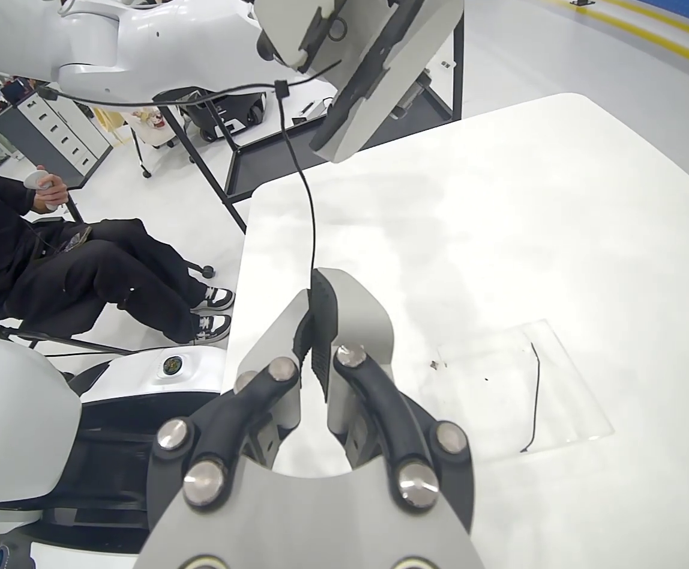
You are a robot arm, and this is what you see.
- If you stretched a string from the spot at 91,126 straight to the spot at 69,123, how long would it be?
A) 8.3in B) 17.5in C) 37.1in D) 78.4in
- A) 8.3in
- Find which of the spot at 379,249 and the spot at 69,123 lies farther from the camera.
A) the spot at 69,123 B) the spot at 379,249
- A) the spot at 69,123
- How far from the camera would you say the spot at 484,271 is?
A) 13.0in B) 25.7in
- A) 13.0in
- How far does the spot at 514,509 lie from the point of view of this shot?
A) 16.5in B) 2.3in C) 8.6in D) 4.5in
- C) 8.6in
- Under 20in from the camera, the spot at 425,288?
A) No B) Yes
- B) Yes
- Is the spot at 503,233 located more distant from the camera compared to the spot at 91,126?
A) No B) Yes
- A) No
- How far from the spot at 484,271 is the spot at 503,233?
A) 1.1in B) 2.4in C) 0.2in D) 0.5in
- B) 2.4in
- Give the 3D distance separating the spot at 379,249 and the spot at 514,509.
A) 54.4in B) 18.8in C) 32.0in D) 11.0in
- D) 11.0in
